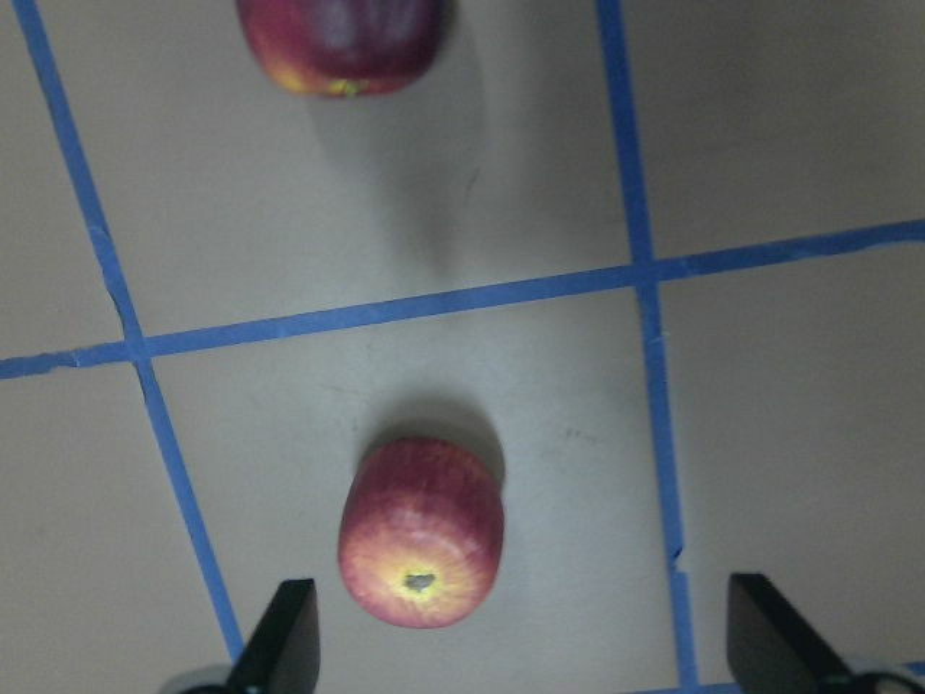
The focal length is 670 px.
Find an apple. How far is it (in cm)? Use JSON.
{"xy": [422, 524], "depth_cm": 27.1}
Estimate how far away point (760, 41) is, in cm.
27.0
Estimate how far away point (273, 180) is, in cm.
29.7
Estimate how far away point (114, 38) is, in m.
0.282
